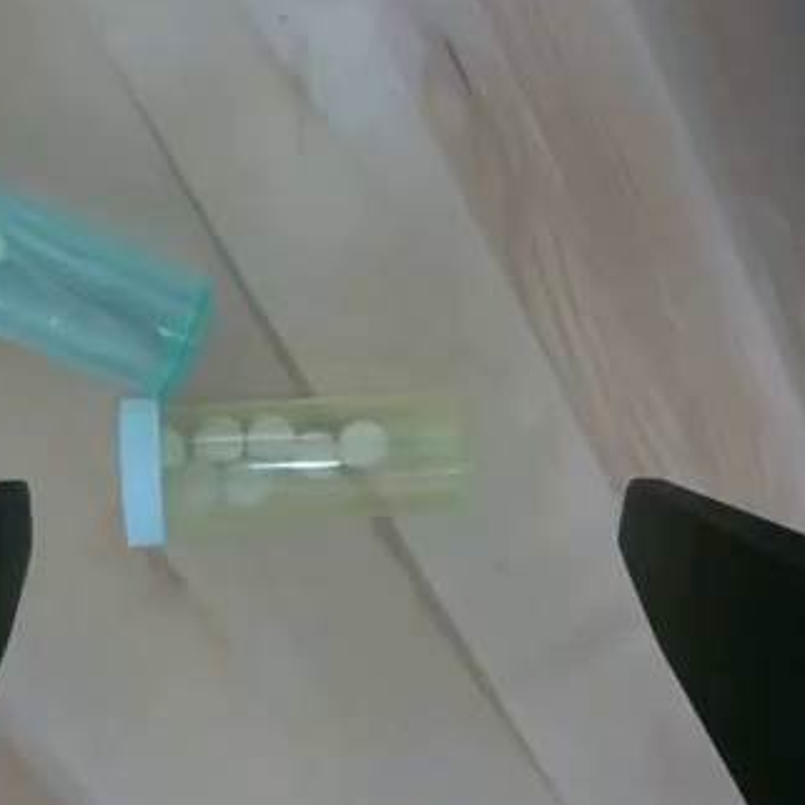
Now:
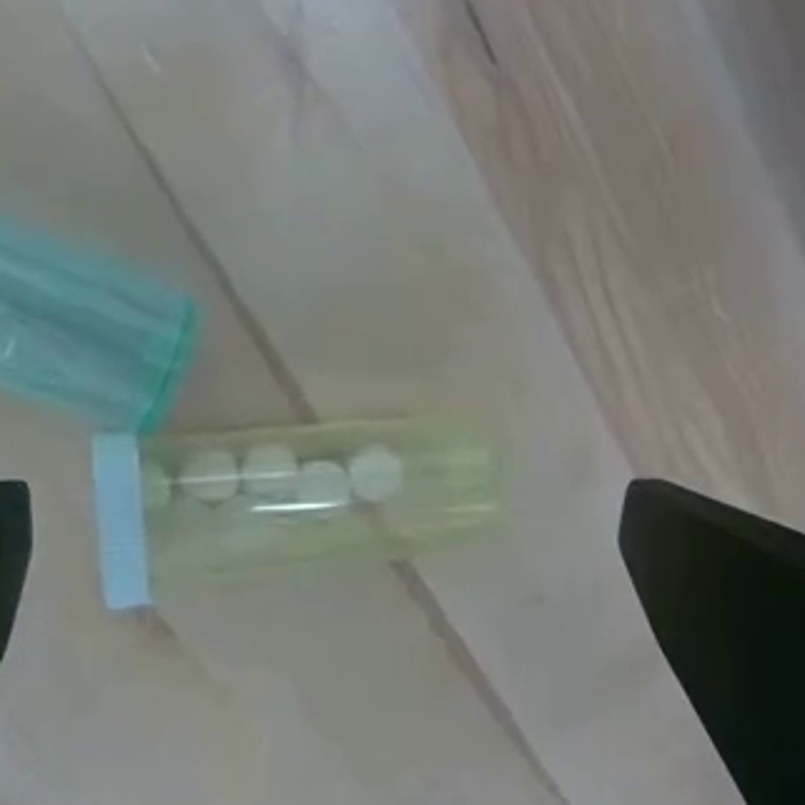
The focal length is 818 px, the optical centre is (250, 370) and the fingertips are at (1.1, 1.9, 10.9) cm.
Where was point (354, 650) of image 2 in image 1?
[341, 600]
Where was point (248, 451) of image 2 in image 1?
[253, 420]
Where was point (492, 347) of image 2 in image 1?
[466, 335]
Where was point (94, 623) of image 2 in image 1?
[112, 566]
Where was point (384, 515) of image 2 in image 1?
[370, 479]
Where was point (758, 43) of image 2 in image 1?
[699, 75]
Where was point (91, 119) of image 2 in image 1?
[125, 130]
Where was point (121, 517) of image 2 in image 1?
[142, 470]
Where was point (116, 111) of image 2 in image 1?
[147, 124]
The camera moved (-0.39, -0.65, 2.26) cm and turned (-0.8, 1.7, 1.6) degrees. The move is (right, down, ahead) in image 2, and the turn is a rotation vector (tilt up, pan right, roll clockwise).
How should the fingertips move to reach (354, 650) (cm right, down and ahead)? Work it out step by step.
In image 1: (341, 600)
Lens distortion: small
With the camera's turn undone = (341, 600) rotated by (0.8, -1.7, -1.6) degrees = (322, 585)
Parallax in y = 585 - 650 = -65 px
Pixels from centre = 585 - 370 = 215 px
Depth = (focal length · move down - pixels from centre · move ahead) / parallax = (818 · (-0.65) - 215 · 2.26) / (-65) = (-531.7 - 485.9) / (-65) = -1017.6 / (-65) = 15.7 cm
Right of the camera = (x - centre x) · depth / focal length = (354 - 250) · 15.7 / 818 = 2.0 cm
Down from the camera = (y - centre y) · depth / focal length = (650 - 370) · 15.7 / 818 = 5.4 cm
From the fingertips = (right, down, depth) - fingertips = (2.0, 5.4, 15.7) - (1.1, 1.9, 10.9) = (0.9, 3.5, 4.8) cm
If I closed now, would that point be between the fingertips? no
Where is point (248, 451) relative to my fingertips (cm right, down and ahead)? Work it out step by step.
In image 1: (253, 420)
Lens distortion: small
With the camera's turn undone = (253, 420) rotated by (0.8, -1.7, -1.6) degrees = (230, 409)
Parallax in y = 409 - 451 = -42 px
Pixels from centre = 409 - 370 = 39 px
Depth = (focal length · move down - pixels from centre · move ahead) / parallax = (818 · (-0.65) - 39 · 2.26) / (-42) = (-531.7 - 88.14) / (-42) = -619.84 / (-42) = 14.8 cm
Right of the camera = (x - centre x) · depth / focal length = (248 - 250) · 14.8 / 818 = 0.0 cm
Down from the camera = (y - centre y) · depth / focal length = (451 - 370) · 14.8 / 818 = 1.5 cm
From the fingertips = (right, down, depth) - fingertips = (0.0, 1.5, 14.8) - (1.1, 1.9, 10.9) = (-1.1, -0.4, 3.9) cm
If I closed now, would that point be between the fingertips? no
